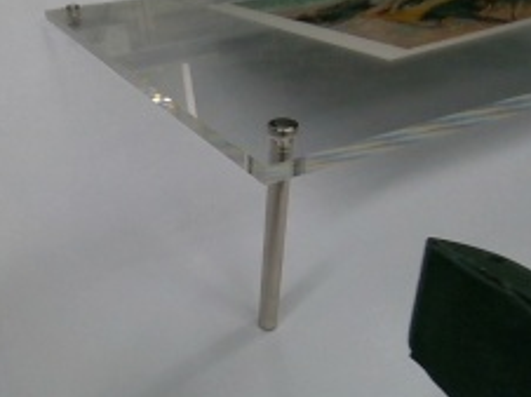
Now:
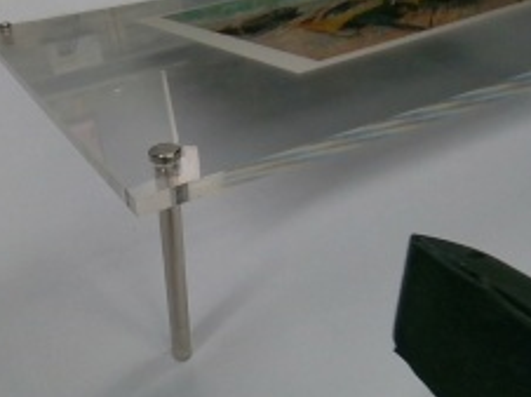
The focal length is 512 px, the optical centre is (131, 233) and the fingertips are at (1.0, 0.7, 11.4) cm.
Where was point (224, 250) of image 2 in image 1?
[306, 228]
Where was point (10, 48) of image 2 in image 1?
[77, 29]
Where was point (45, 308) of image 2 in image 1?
[133, 277]
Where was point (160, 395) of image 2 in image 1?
[243, 364]
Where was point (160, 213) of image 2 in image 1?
[270, 186]
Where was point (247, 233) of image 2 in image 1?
[329, 214]
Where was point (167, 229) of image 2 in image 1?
[274, 201]
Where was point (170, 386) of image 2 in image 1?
[254, 355]
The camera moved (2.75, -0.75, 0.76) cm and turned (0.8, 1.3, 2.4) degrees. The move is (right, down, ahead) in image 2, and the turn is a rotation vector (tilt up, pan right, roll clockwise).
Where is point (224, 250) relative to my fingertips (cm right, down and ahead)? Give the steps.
Match in image 1: (306, 228)
Lens distortion: small
Corrected for the turn = (306, 228) rotated by (-0.8, -1.3, -2.4) degrees = (293, 228)
Parallax in x = 293 - 224 = 69 px
Pixels from centre = 293 - 131 = 162 px
Depth = (focal length * move right - pixels from centre * move ahead) / parallax = (512 * 2.75 - 162 * 0.76) / 69 = (1408 - 123.12) / 69 = 1284.88 / 69 = 18.6 cm
Right of the camera = (x - centre x) * depth / focal length = (224 - 131) * 18.6 / 512 = 3.4 cm
Down from the camera = (y - centre y) * depth / focal length = (250 - 233) * 18.6 / 512 = 0.6 cm
From the fingertips = (right, down, depth) - fingertips = (3.4, 0.6, 18.6) - (1.0, 0.7, 11.4) = (2.4, -0.1, 7.2) cm
Between the fingers? no
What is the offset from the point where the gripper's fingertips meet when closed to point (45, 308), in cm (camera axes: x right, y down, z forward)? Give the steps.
Match in image 1: (133, 277)
Lens distortion: small
Corrected for the turn = (133, 277) rotated by (-0.8, -1.3, -2.4) degrees = (123, 284)
Parallax in x = 123 - 45 = 78 px
Pixels from centre = 123 - 131 = -8 px
Depth = (focal length * move right - pixels from centre * move ahead) / parallax = (512 * 2.75 - (-8) * 0.76) / 78 = (1408 - (-6.08)) / 78 = 1414.08 / 78 = 18.1 cm
Right of the camera = (x - centre x) * depth / focal length = (45 - 131) * 18.1 / 512 = -3.0 cm
Down from the camera = (y - centre y) * depth / focal length = (308 - 233) * 18.1 / 512 = 2.7 cm
From the fingertips = (right, down, depth) - fingertips = (-3.0, 2.7, 18.1) - (1.0, 0.7, 11.4) = (-4.0, 2.0, 6.7) cm
Between the fingers? no
